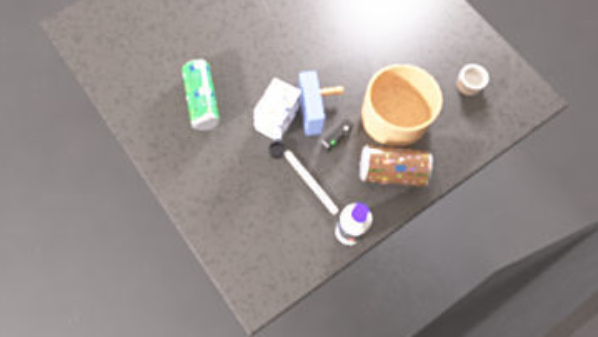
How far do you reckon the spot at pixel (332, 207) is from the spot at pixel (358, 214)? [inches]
4.8 in
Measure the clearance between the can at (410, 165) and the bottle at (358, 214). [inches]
2.7 in
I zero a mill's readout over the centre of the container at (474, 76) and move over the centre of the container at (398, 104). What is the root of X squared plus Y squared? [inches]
6.8 in
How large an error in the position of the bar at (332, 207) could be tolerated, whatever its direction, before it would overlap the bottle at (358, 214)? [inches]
0.7 in
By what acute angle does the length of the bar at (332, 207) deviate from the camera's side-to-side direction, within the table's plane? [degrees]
52 deg
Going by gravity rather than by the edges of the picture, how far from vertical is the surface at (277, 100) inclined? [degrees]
90 deg
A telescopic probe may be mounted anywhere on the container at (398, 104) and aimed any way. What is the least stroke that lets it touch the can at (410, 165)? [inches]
0.8 in
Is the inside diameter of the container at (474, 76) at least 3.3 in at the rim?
nope
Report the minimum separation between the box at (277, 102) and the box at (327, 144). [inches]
3.1 in
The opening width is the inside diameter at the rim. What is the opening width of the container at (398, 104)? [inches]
5.2 in
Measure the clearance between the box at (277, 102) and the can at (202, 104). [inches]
2.7 in
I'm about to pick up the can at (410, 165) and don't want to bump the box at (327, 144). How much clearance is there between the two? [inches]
1.9 in
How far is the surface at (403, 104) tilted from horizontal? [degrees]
0 deg
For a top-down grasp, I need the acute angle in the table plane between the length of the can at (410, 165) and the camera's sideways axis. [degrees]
4 deg
